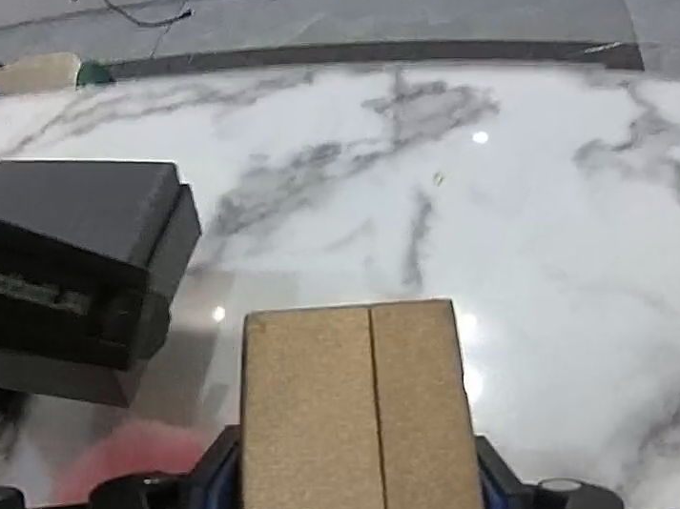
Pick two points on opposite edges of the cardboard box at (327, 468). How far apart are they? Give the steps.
Physical size ≈ 3.8 cm
Edges: (243, 473), (475, 461)
Size in pixels = √((475 − 243)² + (473 − 461)²) = 232 px
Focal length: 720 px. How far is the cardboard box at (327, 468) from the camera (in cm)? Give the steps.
Depth = focal length × physical size / size in pixels = 720 × 3.8 / 232 = 11.8 cm
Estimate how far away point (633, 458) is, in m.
0.201
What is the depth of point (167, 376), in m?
0.244
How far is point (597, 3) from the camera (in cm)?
106.8
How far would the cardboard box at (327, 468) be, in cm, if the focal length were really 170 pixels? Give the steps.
Depth = focal length × physical size / size in pixels = 170 × 3.8 / 232 = 2.8 cm
